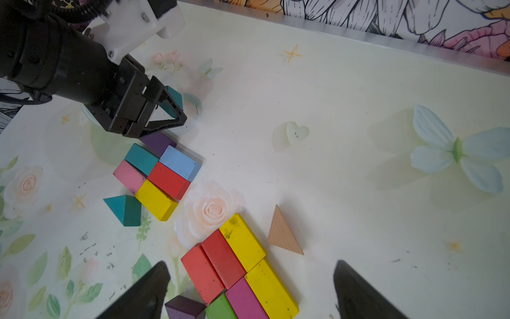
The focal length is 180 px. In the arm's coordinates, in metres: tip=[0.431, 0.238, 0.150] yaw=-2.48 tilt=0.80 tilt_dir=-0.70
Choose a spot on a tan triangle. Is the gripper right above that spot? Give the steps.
Tan triangle: pixel (282, 238)
Where the gripper would land: (274, 246)
Error right in the image ≈ 0.013 m
Error up in the image ≈ 0.010 m
Image right, in the arm's axes = (cos(yaw), sin(yaw)) = (cos(-2.48), sin(-2.48)) = (-0.789, -0.614)
Image up, in the arm's axes = (-sin(yaw), cos(yaw)) = (0.614, -0.789)
Move = error right × image right + error up × image up = 0.013 × (-0.789, -0.614) + 0.010 × (0.614, -0.789) = (-0.004, -0.016) m
Target = tip + move = (0.431, 0.238) + (-0.004, -0.016) = (0.427, 0.222) m
Length of the move = √((-0.004)² + (-0.016)²) = 0.016 m
Lined up (within 0.02 m)? 0.016 < 0.02, so yes
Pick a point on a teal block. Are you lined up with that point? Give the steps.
Teal block: pixel (124, 205)
Where the gripper would land: (274, 246)
Error right in the image ≈ -0.203 m
Error up in the image ≈ 0.047 m
Image right, in the arm's axes = (cos(yaw), sin(yaw)) = (cos(-2.48), sin(-2.48)) = (-0.789, -0.614)
Image up, in the arm's axes = (-sin(yaw), cos(yaw)) = (0.614, -0.789)
Move = error right × image right + error up × image up = -0.203 × (-0.789, -0.614) + 0.047 × (0.614, -0.789) = (0.189, 0.088) m
Target = tip + move = (0.431, 0.238) + (0.189, 0.088) = (0.620, 0.326) m
Length of the move = √(0.189² + 0.088²) = 0.208 m
Lined up (within 0.02 m)? 0.208 ≥ 0.02, so no
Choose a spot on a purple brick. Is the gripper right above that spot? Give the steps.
Purple brick: pixel (156, 141)
Where the gripper would land: (274, 246)
Error right in the image ≈ -0.178 m
Error up in the image ≈ 0.141 m
Image right, in the arm's axes = (cos(yaw), sin(yaw)) = (cos(-2.48), sin(-2.48)) = (-0.789, -0.614)
Image up, in the arm's axes = (-sin(yaw), cos(yaw)) = (0.614, -0.789)
Move = error right × image right + error up × image up = -0.178 × (-0.789, -0.614) + 0.141 × (0.614, -0.789) = (0.227, -0.002) m
Target = tip + move = (0.431, 0.238) + (0.227, -0.002) = (0.658, 0.236) m
Length of the move = √(0.227² + (-0.002)²) = 0.227 m
Lined up (within 0.02 m)? 0.227 ≥ 0.02, so no
